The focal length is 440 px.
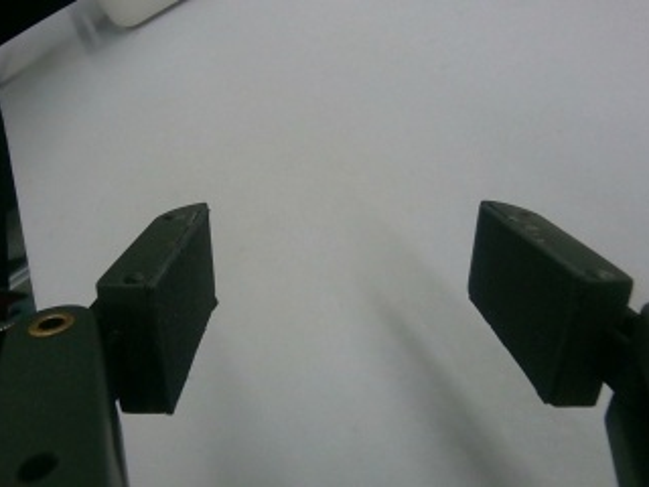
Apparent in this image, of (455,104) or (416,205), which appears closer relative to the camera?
(416,205)

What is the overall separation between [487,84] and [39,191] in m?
0.277

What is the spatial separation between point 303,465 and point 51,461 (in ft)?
0.345

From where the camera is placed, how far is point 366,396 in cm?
14.8

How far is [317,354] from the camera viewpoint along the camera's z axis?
0.162m

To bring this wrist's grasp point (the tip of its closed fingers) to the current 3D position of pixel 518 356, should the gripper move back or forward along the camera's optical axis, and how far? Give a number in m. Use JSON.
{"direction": "back", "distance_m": 0.020}

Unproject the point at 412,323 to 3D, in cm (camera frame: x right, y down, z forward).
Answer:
(3.1, 2.9, 15.8)

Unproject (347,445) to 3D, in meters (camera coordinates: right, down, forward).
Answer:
(0.007, 0.065, 0.141)

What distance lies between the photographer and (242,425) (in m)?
0.155

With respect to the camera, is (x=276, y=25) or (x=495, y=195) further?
(x=276, y=25)

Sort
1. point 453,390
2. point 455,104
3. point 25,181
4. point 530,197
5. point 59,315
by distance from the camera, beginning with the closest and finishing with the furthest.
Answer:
point 59,315 → point 453,390 → point 530,197 → point 455,104 → point 25,181

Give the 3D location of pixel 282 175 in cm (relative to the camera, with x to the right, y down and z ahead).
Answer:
(-2.1, -3.4, 22.1)

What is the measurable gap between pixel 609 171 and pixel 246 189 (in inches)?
6.20

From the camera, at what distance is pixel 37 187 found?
0.934 ft

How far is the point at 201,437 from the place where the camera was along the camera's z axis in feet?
0.512

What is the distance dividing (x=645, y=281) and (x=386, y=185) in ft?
0.331

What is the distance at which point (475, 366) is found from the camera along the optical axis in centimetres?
14.4

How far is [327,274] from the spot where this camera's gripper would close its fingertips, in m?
0.068

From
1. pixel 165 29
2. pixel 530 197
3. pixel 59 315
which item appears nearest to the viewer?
pixel 59 315

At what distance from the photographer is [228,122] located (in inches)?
10.31

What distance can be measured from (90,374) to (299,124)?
20.0 cm

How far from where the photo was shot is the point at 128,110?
0.307 m

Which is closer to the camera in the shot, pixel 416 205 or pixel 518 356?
pixel 518 356

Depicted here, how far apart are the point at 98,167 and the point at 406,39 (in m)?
0.206

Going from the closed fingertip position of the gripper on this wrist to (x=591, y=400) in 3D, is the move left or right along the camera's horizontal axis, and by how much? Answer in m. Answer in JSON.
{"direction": "right", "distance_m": 0.044}

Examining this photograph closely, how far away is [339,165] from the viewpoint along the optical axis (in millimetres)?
214

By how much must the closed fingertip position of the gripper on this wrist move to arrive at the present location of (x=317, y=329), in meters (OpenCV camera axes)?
(-0.008, 0.024, 0.055)
